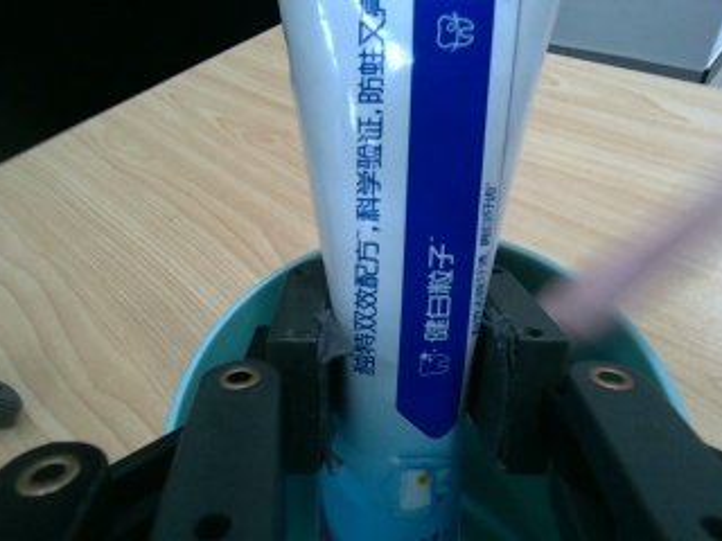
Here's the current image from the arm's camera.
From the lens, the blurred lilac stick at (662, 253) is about 22.8 centimeters away.
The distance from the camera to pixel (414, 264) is 7.4 centimeters.
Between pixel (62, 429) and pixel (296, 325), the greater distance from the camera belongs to pixel (62, 429).
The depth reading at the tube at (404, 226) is 7.2 centimeters.
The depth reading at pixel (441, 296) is 7.5 centimeters.
